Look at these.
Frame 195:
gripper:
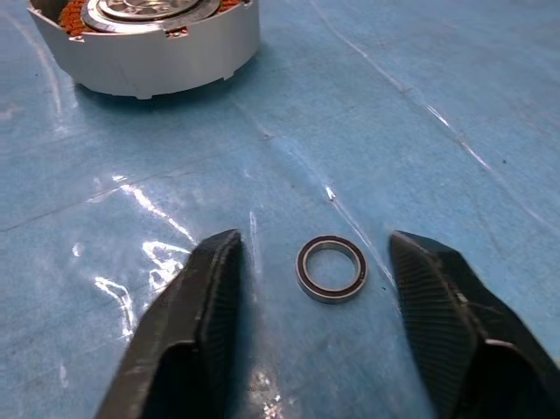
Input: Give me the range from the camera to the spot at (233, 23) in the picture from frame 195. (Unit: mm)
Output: 138
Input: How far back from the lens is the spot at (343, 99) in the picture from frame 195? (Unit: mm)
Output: 153
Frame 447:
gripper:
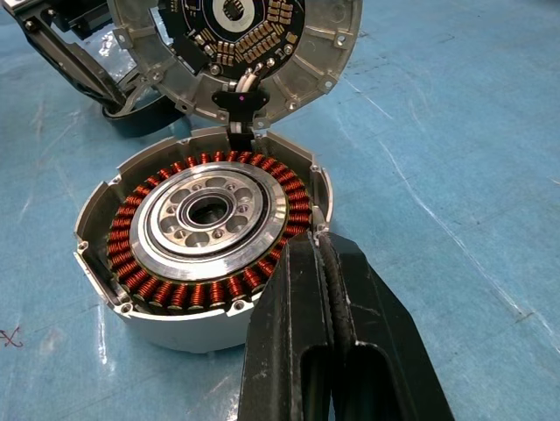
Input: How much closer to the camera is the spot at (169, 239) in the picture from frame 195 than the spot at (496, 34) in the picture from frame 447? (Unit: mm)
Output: 161
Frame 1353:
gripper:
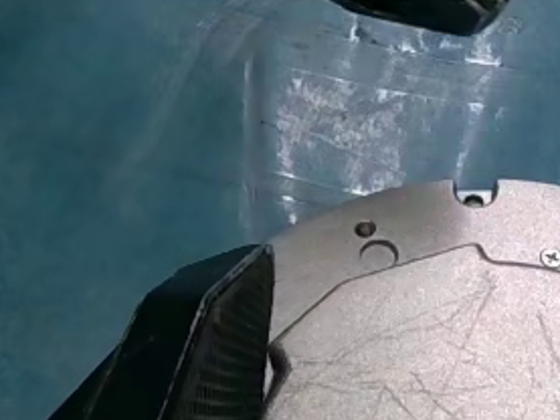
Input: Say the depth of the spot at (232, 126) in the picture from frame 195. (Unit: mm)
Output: 141
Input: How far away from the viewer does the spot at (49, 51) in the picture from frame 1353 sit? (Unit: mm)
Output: 170
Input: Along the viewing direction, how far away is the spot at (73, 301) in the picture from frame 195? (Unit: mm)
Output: 95
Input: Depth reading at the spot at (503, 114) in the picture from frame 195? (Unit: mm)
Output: 147
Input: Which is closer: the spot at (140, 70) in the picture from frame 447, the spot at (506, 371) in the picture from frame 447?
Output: spot at (506, 371) in the picture from frame 447
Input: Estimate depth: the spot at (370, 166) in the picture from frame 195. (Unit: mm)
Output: 128
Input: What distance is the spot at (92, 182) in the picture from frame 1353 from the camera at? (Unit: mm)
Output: 153
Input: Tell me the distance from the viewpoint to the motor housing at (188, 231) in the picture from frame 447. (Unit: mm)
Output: 124
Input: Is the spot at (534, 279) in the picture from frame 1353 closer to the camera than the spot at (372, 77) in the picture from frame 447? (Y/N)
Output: Y
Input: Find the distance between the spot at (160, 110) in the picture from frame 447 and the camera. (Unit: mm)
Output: 197
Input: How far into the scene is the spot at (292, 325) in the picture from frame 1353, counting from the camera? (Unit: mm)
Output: 98
